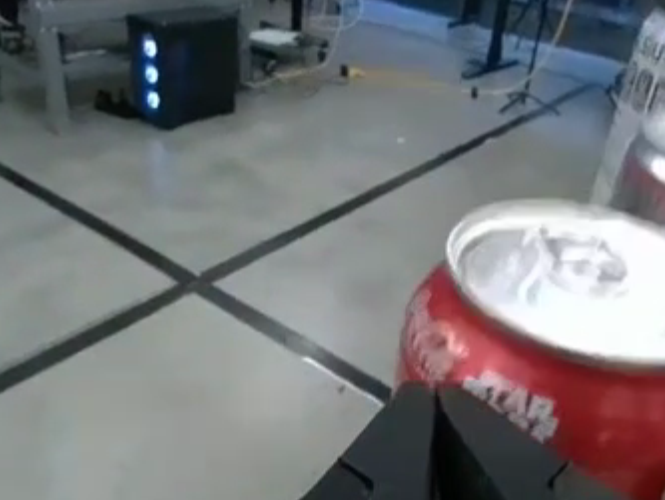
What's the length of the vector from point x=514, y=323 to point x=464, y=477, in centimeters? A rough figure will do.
Roughly 4 cm.
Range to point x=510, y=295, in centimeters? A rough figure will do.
Maybe 12 cm.
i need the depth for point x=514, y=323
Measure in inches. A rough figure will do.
That's 4 in.
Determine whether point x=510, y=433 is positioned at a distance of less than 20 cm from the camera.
yep
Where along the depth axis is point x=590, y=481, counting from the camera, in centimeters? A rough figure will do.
Roughly 7 cm.
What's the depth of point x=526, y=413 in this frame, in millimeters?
Approximately 105 mm.
